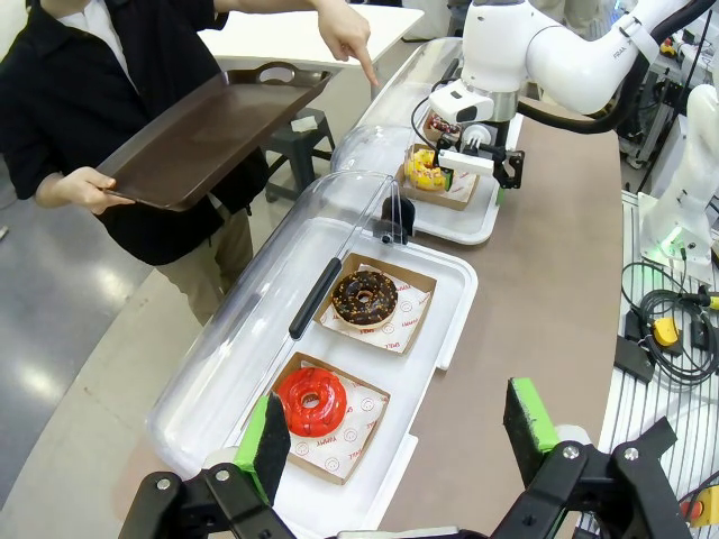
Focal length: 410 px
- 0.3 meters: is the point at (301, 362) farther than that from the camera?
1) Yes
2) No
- 1)
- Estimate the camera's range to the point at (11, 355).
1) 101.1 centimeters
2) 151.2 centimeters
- 2)
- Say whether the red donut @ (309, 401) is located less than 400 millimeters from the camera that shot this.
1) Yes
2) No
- 2)
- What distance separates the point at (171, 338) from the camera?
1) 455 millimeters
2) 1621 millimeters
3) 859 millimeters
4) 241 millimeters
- 2)
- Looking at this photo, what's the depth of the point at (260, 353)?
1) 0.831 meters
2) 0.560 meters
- 2)
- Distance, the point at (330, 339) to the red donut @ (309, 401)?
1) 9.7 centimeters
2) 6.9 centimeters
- 1)
